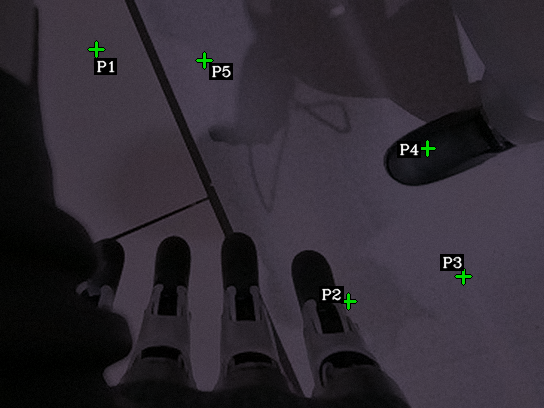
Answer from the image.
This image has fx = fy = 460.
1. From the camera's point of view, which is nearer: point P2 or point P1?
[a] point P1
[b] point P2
a
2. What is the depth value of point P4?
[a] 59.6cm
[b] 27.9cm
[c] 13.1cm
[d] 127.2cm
a
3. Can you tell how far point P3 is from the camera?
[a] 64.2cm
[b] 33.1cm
a
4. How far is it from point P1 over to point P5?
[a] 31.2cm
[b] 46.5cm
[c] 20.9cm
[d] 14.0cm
c
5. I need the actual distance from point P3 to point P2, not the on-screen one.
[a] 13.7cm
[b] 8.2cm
a
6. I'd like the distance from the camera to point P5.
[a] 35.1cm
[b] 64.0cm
b
